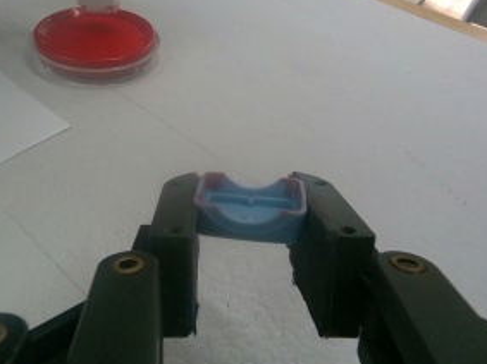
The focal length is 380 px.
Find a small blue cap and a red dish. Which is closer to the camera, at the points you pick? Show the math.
Small blue cap: pixel (248, 206), depth ≈ 8.0 cm
Red dish: pixel (95, 38), depth ≈ 23.8 cm
Compare the depths: 8.0 < 23.8
Answer: small blue cap
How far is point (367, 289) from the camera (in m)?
0.07
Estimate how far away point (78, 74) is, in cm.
21.8
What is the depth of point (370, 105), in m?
0.24
